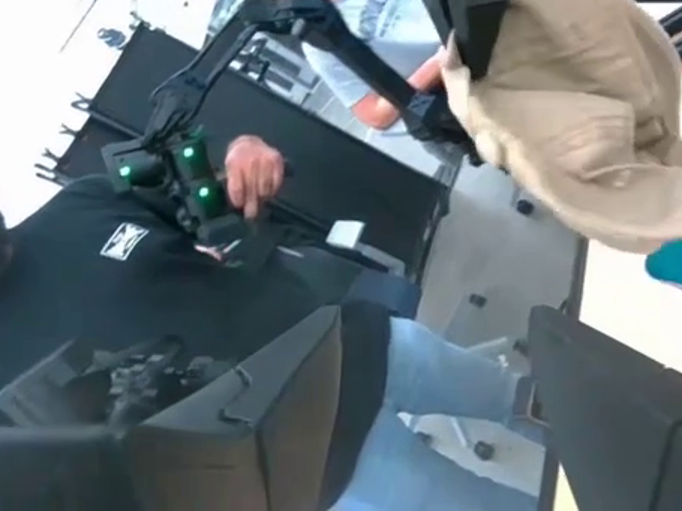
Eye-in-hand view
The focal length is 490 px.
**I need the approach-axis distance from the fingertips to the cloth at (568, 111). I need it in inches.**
5.7 inches

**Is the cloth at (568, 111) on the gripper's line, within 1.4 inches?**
no

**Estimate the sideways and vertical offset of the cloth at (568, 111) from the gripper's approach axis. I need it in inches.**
right 2.9 inches, then up 1.3 inches

